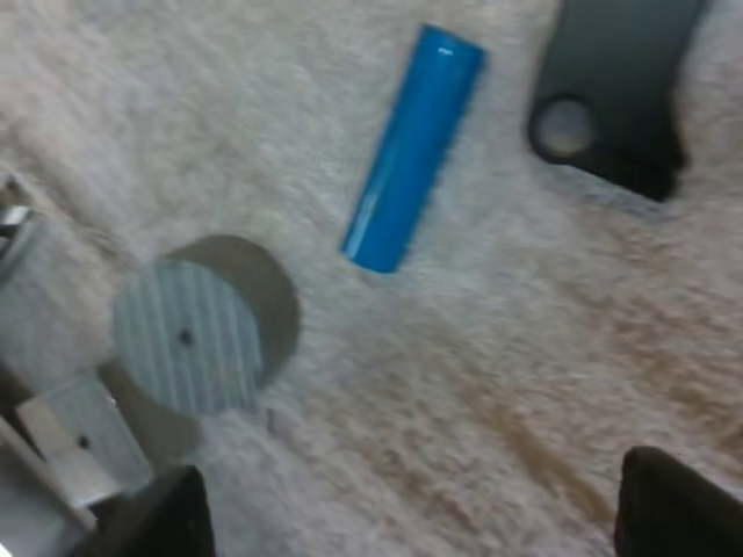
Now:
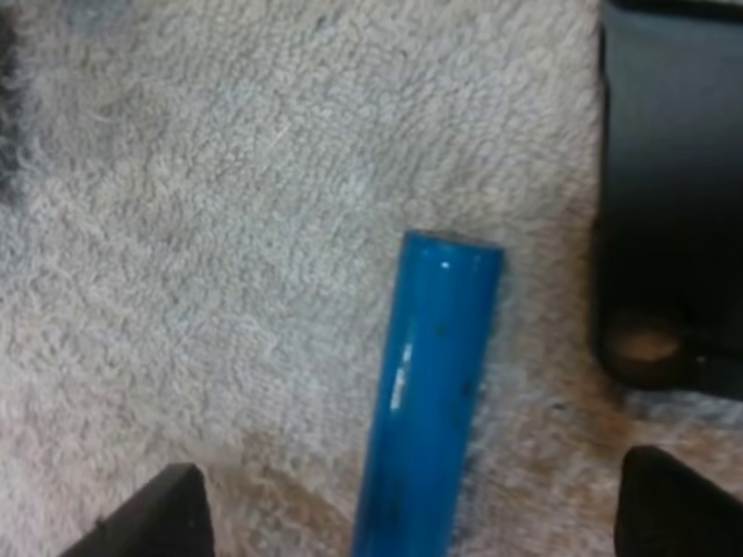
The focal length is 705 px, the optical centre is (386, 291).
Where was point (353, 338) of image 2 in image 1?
[372, 100]
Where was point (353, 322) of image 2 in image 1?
[375, 88]
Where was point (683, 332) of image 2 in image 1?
[584, 130]
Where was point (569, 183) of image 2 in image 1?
[543, 13]
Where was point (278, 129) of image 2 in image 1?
out of view
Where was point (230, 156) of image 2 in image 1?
out of view
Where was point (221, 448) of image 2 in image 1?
[265, 161]
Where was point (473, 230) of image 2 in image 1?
[470, 36]
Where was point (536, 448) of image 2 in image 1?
[476, 199]
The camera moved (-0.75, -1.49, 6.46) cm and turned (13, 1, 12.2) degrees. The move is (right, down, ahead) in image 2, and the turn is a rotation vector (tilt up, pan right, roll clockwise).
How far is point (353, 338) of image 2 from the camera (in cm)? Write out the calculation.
Same point in image 1: (372, 100)
Lens distortion: small
Corrected for the turn = (372, 100) rotated by (-13, -1, -12.2) degrees = (338, 271)
Shift in y = 271 - 338 = -67 px
Pixels from centre = 271 - 291 = -20 px
Depth = (focal length * move down - pixels from centre * move ahead) / shift = (705 * (-1.49) - (-20) * 6.46) / (-67) = (-1050.45 - (-129.2)) / (-67) = -921.25 / (-67) = 13.8 cm
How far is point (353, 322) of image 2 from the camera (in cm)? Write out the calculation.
Same point in image 1: (375, 88)
Lens distortion: small
Corrected for the turn = (375, 88) rotated by (-13, -1, -12.2) degrees = (339, 260)
Shift in y = 260 - 322 = -62 px
Pixels from centre = 260 - 291 = -31 px
Depth = (focal length * move down - pixels from centre * move ahead) / shift = (705 * (-1.49) - (-31) * 6.46) / (-62) = (-1050.45 - (-200.26)) / (-62) = -850.19 / (-62) = 13.7 cm
